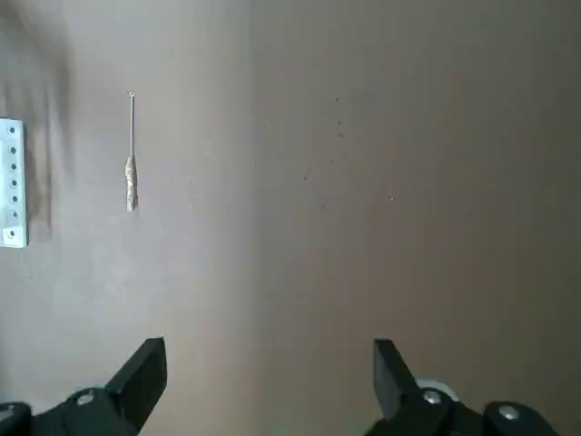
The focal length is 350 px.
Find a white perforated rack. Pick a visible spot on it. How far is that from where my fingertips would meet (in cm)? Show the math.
Where the fingertips would meet: at (272, 342), depth ~ 15.6 cm
White perforated rack: at (13, 190), depth ~ 59.4 cm
Ahead = object depth - fingertip depth = 59.4 - 15.6 = 43.8 cm
Right of the fingertips ~ -46.6 cm
Down from the fingertips ~ -10.4 cm
Distance = sqrt(ahead**2 + right**2 + down**2) = sqrt(43.8**2 + (-46.6)**2 + (-10.4)**2) = 64.8 cm
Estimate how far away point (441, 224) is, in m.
0.576
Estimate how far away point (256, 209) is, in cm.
58.9
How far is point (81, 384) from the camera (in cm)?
65.8
